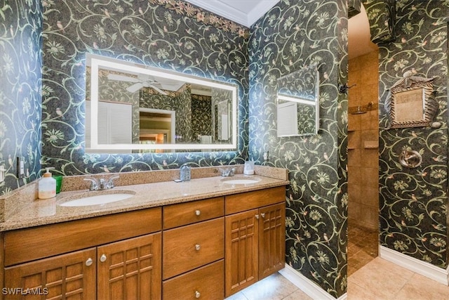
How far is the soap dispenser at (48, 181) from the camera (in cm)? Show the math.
Edges: (47, 167), (47, 199)
Physical size ≈ 20.9 cm
Size in pixels = 199 - 167 = 32 px
Focal length ≈ 180 px
Depth = focal length · physical size / size in pixels = 180 · 20.9 / 32 = 117.6 cm
